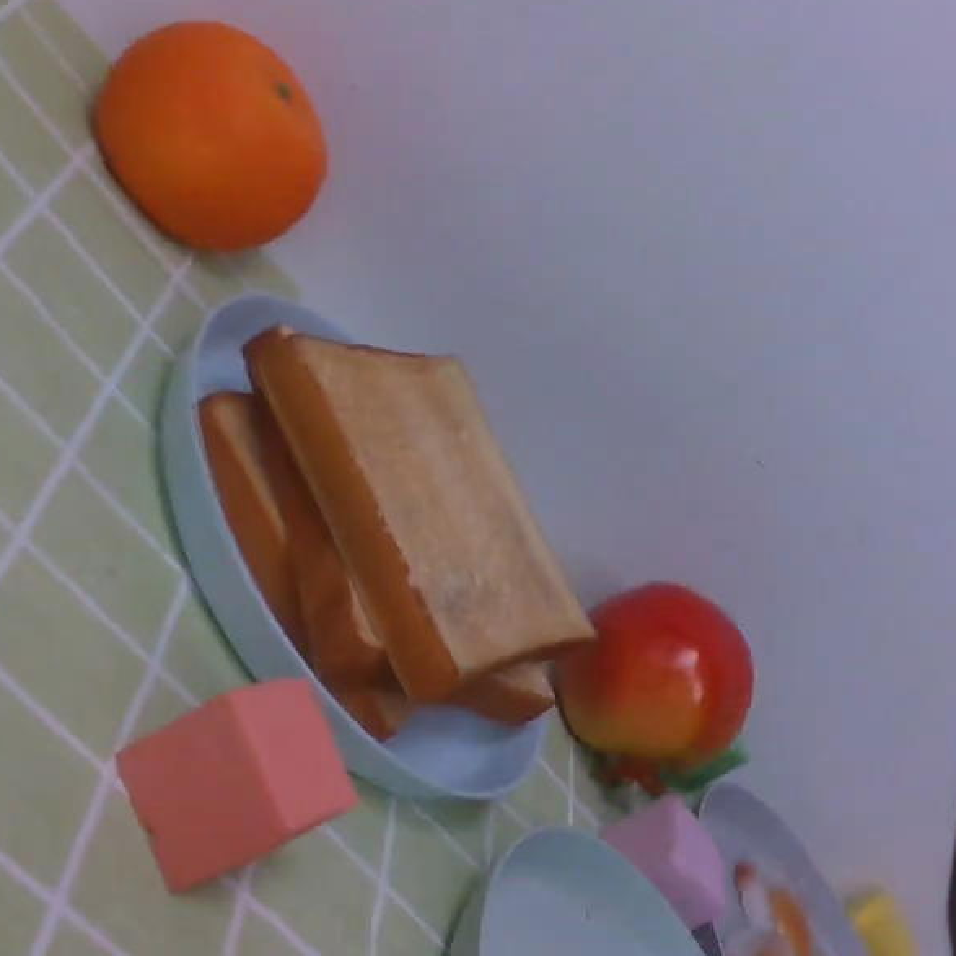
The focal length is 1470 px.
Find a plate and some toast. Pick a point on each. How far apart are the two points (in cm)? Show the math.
Plate: at (455, 754), depth: about 48.0 cm
Toast: at (419, 497), depth: about 44.7 cm
Difference in the image plane: about 8.5 cm
Depth difference = 48.0 - 44.7 = 3.3 cm
Total distance = sqrt(difference in the image plane^2 + depth difference^2) = sqrt(8.5^2 + 3.3^2) = 9.1 cm
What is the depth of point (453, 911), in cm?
44.3
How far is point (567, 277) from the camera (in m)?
0.58
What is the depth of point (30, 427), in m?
0.38
